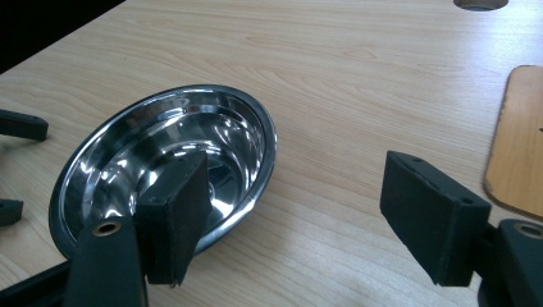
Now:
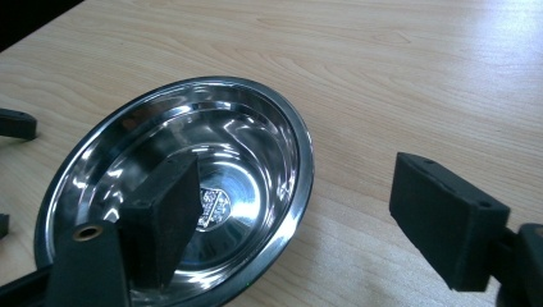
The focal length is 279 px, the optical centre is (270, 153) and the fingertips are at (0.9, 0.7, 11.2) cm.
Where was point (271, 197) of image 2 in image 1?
[244, 185]
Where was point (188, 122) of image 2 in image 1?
[181, 123]
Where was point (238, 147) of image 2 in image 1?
[221, 144]
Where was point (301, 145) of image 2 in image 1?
[268, 139]
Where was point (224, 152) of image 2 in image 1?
[208, 149]
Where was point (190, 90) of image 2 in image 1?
[182, 95]
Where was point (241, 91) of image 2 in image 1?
[225, 97]
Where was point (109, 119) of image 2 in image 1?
[113, 119]
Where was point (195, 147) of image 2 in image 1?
[184, 144]
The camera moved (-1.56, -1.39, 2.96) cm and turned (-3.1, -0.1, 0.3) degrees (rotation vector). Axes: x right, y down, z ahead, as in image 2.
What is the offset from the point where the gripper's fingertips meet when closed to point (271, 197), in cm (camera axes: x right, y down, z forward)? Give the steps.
Same point in image 1: (244, 185)
Lens distortion: small
Without the rotation = (244, 185) rotated by (3.1, 0.1, -0.3) degrees = (245, 170)
Shift in y = 170 − 197 = -27 px
Pixels from centre = 170 − 153 = 17 px
Depth = (focal length × move down − pixels from centre × move ahead) ÷ shift = (279 × (-1.39) − 17 × 2.96) ÷ (-27) = (-387.81 − 50.32) ÷ (-27) = -438.13 ÷ (-27) = 16.2 cm
Right of the camera = (x − centre x) × depth ÷ focal length = (271 − 270) × 16.2 ÷ 279 = 0.1 cm
Down from the camera = (y − centre y) × depth ÷ focal length = (197 − 153) × 16.2 ÷ 279 = 2.6 cm
From the fingertips = (right, down, depth) − fingertips = (0.1, 2.6, 16.2) − (0.9, 0.7, 11.2) = (-0.8, 1.9, 5.0) cm
Would closing now pinch that exact spot? no
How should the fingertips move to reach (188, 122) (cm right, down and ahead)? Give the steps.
Same point in image 1: (181, 123)
Lens distortion: small
Without the rotation = (181, 123) rotated by (3.1, 0.1, -0.3) degrees = (181, 108)
Shift in y = 108 − 122 = -14 px
Pixels from centre = 108 − 153 = -45 px
Depth = (focal length × move down − pixels from centre × move ahead) ÷ shift = (279 × (-1.39) − (-45) × 2.96) ÷ (-14) = (-387.81 − (-133.2)) ÷ (-14) = -254.61 ÷ (-14) = 18.2 cm
Right of the camera = (x − centre x) × depth ÷ focal length = (188 − 270) × 18.2 ÷ 279 = -5.3 cm
Down from the camera = (y − centre y) × depth ÷ focal length = (122 − 153) × 18.2 ÷ 279 = -2.0 cm
From the fingertips = (right, down, depth) − fingertips = (-5.3, -2.0, 18.2) − (0.9, 0.7, 11.2) = (-6.2, -2.7, 7.0) cm
Would closing now pinch that exact spot? no
